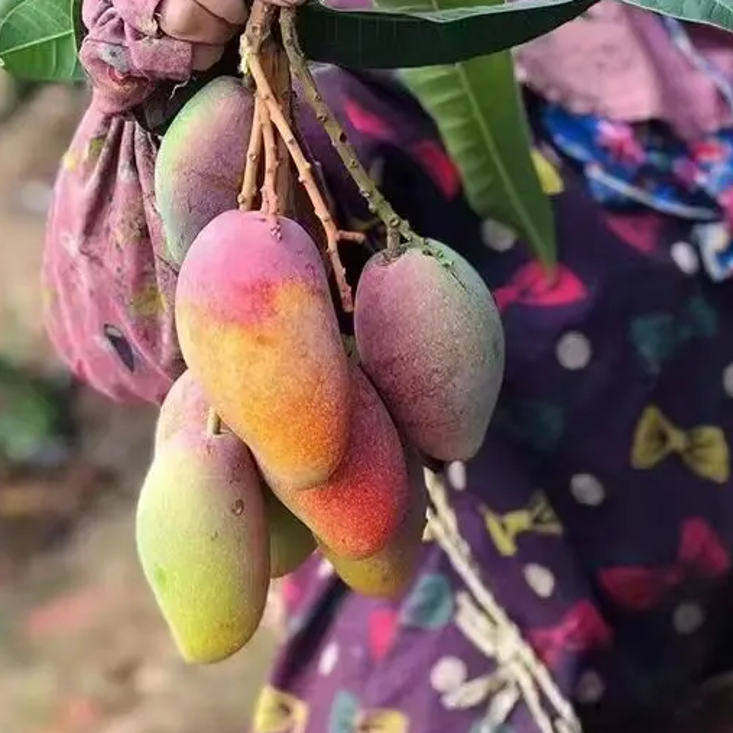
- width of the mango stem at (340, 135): 0.007 meters
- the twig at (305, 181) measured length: 0.108 meters
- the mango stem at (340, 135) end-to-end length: 0.107 meters
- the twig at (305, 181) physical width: 0.006 meters
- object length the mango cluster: 0.225 meters
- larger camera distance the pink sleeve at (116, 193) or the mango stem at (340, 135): the pink sleeve
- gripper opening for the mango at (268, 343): 0.061 meters
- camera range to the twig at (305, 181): 0.908 meters
